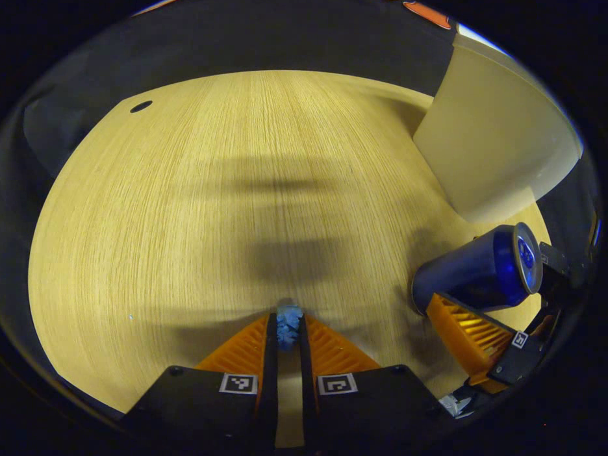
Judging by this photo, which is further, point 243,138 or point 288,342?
point 243,138

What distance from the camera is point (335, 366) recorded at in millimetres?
75

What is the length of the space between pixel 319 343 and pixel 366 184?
172 mm

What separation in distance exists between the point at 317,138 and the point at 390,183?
0.10 m

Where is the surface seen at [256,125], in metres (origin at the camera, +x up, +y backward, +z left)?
(0.147, -0.228, 0.057)

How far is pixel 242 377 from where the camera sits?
6.0cm

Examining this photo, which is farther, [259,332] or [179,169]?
[179,169]

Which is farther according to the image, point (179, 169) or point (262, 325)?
point (179, 169)

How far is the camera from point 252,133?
220mm

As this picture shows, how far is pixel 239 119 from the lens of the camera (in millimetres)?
232

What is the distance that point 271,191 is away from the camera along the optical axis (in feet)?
0.61

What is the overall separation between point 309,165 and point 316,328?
0.17m

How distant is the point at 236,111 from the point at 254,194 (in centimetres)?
17.2

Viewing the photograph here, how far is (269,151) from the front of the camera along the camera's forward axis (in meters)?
0.21

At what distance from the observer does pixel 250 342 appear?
9.8cm

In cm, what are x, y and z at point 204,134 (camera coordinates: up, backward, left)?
(13.4, -21.3, 12.0)

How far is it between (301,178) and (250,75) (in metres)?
0.35

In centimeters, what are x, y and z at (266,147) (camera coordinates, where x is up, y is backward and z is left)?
(10.1, -21.1, 4.0)

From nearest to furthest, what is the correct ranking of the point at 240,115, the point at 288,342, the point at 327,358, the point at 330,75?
the point at 327,358
the point at 288,342
the point at 240,115
the point at 330,75

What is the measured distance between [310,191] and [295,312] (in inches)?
4.77

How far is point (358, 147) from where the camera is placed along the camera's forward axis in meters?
0.23

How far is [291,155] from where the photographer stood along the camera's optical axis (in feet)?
0.69

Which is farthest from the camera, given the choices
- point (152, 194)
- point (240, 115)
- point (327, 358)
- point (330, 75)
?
point (330, 75)
